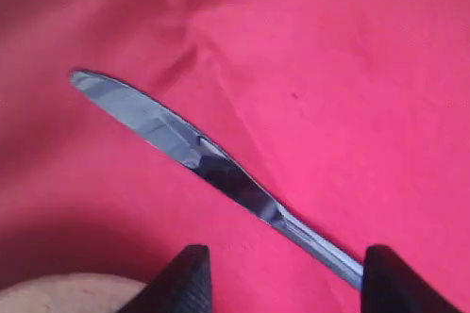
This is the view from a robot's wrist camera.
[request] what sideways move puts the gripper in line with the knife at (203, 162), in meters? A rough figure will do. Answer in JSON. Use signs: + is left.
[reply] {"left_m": 0.04}
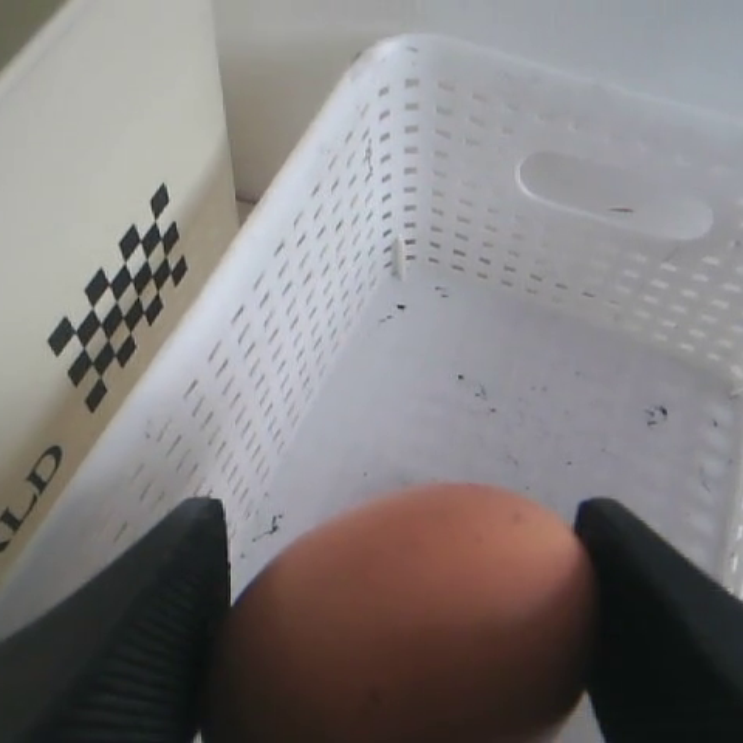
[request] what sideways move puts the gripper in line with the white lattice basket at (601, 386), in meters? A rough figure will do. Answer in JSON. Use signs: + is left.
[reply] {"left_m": -0.06}
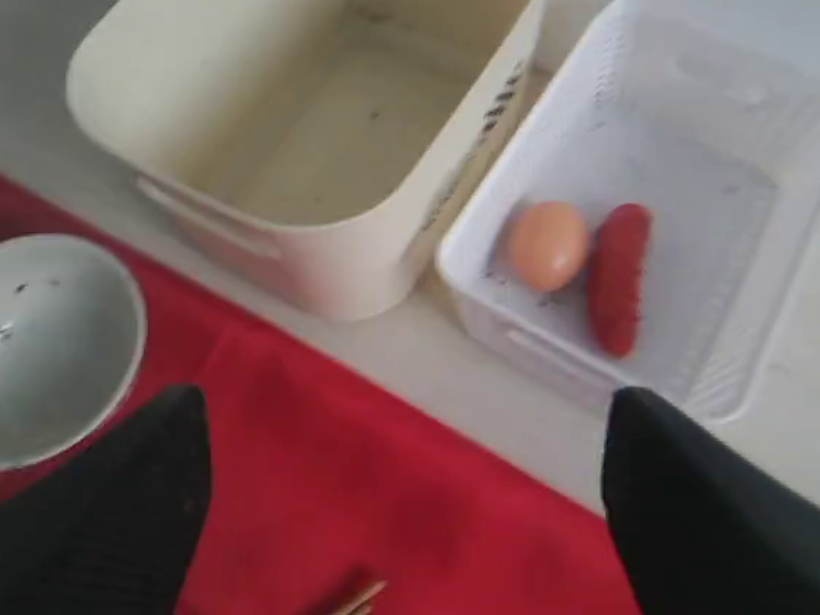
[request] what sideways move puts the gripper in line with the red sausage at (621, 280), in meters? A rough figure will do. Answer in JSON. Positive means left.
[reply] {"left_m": -0.12}
